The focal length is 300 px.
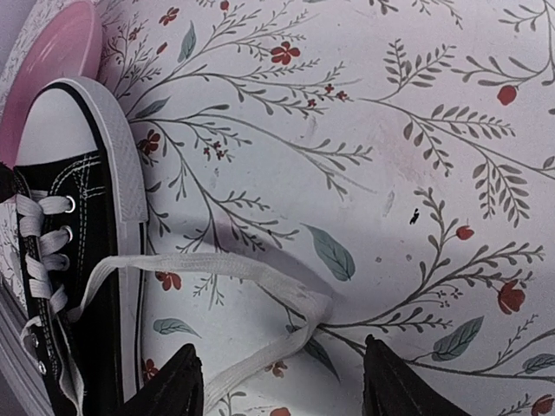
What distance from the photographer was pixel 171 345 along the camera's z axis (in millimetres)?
135

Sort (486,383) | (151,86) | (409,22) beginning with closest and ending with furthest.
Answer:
(486,383) < (409,22) < (151,86)

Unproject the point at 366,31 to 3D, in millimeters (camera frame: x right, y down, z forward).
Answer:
(40, -79, 114)

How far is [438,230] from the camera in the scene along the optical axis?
0.319 ft

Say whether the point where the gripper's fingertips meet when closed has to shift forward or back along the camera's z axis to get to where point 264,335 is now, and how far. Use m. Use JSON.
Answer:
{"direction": "forward", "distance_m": 0.024}

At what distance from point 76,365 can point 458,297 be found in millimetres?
169

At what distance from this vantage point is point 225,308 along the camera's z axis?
0.126 meters

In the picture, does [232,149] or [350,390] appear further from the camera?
[232,149]

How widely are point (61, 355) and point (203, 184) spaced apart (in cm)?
11.1

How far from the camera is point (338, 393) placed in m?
0.103

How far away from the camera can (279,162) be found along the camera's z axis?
0.123 metres

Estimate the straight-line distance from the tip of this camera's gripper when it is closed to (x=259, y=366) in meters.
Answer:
0.031

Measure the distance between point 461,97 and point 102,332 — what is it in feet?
0.625

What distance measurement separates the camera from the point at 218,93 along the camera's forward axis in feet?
0.458

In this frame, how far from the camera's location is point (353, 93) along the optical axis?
114 millimetres

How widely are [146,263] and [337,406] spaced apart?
10.8cm

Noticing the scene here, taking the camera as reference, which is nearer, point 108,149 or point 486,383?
point 486,383

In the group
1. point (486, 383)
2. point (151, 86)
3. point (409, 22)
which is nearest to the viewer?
point (486, 383)

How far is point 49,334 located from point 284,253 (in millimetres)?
116

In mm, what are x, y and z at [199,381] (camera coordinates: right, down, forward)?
(-29, 65, 93)

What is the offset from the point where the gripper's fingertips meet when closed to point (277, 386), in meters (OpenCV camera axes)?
(-0.002, 0.026, 0.019)

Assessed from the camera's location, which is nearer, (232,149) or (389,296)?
(389,296)

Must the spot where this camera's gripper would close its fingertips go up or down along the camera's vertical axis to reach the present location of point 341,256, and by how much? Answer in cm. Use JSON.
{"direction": "up", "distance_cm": 3.3}

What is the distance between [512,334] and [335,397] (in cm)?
7.5

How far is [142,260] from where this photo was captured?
128 mm

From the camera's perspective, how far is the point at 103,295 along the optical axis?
0.391 feet

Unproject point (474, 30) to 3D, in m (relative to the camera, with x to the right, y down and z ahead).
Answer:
(0.087, -0.078, 0.095)
